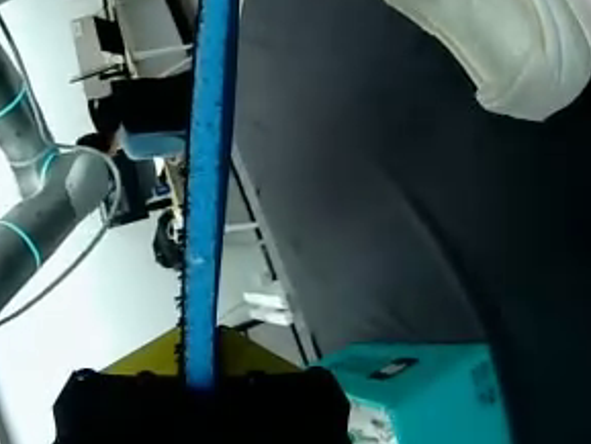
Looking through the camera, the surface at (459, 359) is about 44.2 cm away.
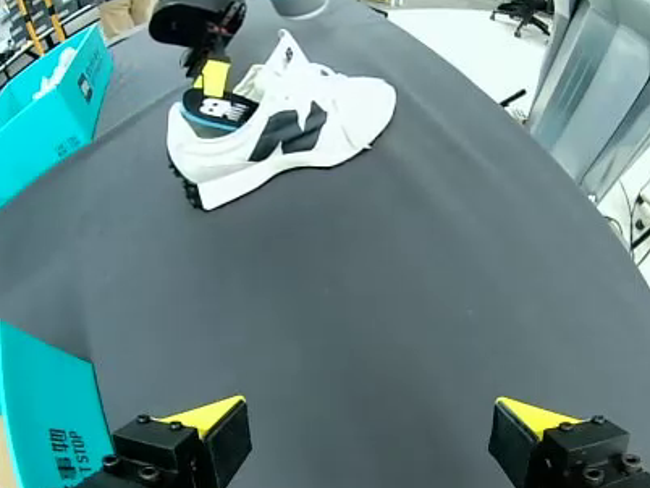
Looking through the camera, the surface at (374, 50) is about 57.1 cm away.
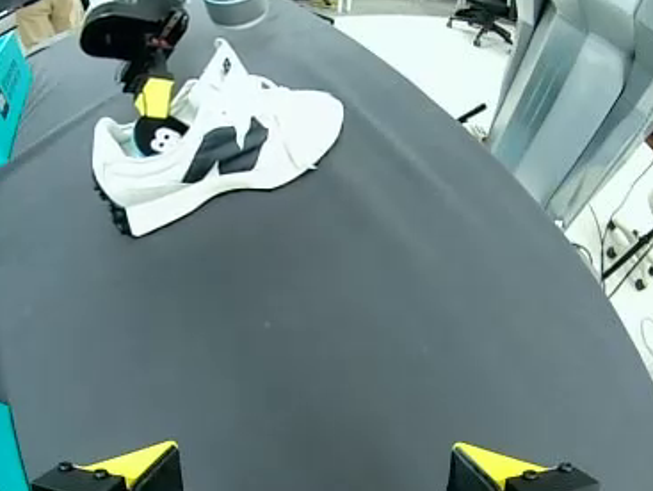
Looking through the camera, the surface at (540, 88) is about 61.5 cm away.
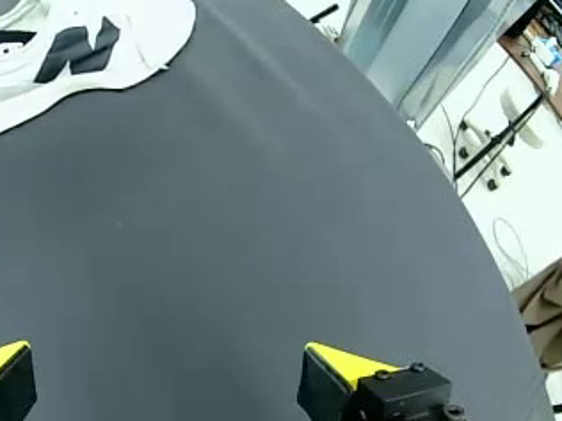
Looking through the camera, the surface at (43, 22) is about 26.7 cm away.
